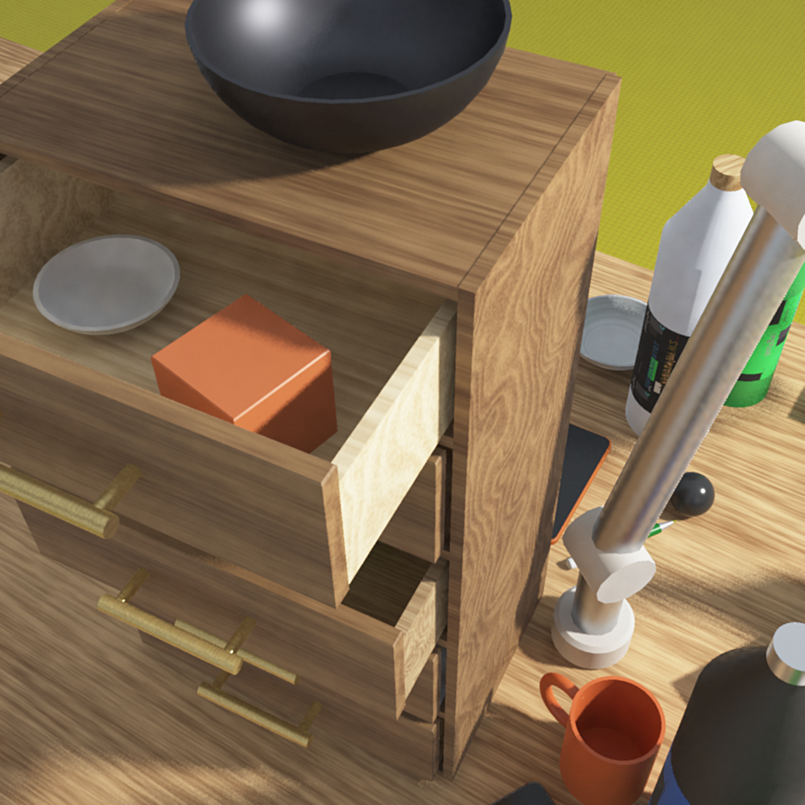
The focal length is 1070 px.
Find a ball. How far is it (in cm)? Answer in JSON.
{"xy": [693, 495], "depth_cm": 99.6}
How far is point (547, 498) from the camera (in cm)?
82.1
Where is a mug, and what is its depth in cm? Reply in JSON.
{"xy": [610, 732], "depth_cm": 87.7}
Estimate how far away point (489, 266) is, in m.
0.480
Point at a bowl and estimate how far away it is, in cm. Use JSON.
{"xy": [106, 284], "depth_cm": 62.1}
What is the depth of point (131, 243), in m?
0.627
